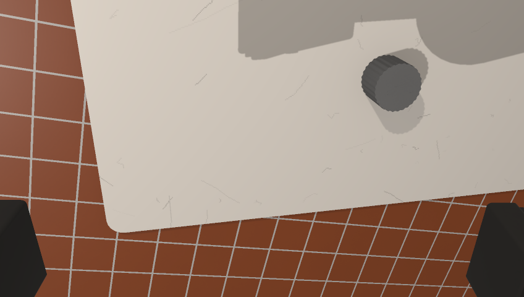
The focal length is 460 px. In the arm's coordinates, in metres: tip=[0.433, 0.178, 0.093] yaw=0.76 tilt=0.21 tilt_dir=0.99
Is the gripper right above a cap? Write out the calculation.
Cap: pixel (391, 83)
Going straight down, the gripper lands at: (205, 79)
Offset right in the picture ~ 0.086 m
Offset up in the picture ~ -0.002 m
Picture right, in the arm's axes = (cos(yaw), sin(yaw)) = (cos(0.76), sin(0.76)) = (0.725, 0.689)
Picture up, in the arm's axes = (-sin(yaw), cos(yaw)) = (-0.689, 0.725)
Move = offset right * picture right + offset up * picture up = 0.086 * (0.725, 0.689) + (-0.002) * (-0.689, 0.725) = (0.064, 0.058) m
New position = tip + move = (0.433, 0.178) + (0.064, 0.058) = (0.497, 0.236) m
Length of the move = sqrt(0.064**2 + 0.058**2) = 0.086 m
Lined up (within 0.02 m)? 0.086 >= 0.02, so no
